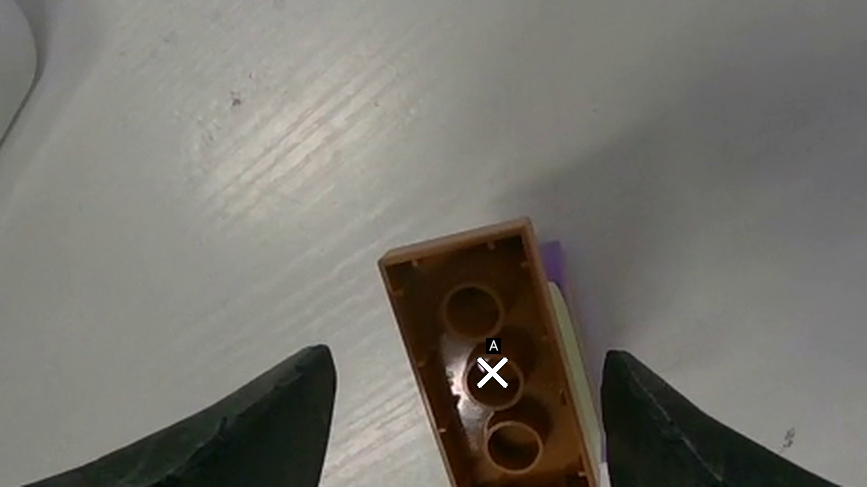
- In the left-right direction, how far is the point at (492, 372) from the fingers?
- 6 millimetres right.
